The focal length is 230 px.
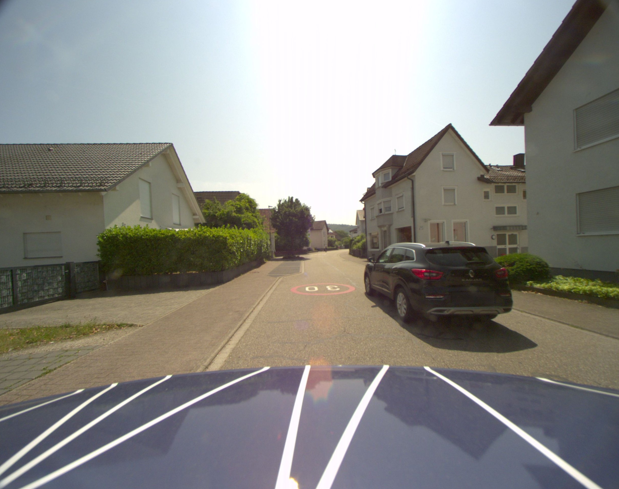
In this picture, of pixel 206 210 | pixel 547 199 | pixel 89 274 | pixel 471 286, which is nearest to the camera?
pixel 471 286

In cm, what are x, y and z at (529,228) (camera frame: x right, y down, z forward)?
(851, -62, 901)

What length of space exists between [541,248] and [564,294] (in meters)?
3.65

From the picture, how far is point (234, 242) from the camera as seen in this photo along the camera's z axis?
1149cm

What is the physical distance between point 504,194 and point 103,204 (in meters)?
25.3

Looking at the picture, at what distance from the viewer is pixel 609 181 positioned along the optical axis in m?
6.81

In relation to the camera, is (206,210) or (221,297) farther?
(206,210)

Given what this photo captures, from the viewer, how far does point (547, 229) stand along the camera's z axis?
8422 millimetres

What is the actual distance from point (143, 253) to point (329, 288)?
8.07m

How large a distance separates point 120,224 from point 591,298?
16.7 meters

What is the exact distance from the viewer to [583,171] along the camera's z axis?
740 centimetres

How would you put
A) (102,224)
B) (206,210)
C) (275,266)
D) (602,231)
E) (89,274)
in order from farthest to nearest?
(206,210)
(275,266)
(102,224)
(89,274)
(602,231)

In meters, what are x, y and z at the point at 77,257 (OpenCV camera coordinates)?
(-10.04, 0.57, 9.91)

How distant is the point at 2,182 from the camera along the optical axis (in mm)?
9910

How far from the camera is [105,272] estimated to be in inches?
381

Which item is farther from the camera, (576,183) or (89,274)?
(89,274)

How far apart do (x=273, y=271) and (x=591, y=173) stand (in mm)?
14509

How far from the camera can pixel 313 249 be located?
58.1 metres

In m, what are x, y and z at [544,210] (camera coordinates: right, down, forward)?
(8.56, -1.23, 8.54)

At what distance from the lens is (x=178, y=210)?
16.7 meters

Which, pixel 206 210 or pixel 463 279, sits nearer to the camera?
pixel 463 279

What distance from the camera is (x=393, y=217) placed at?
20065 millimetres

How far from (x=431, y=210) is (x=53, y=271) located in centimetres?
2011
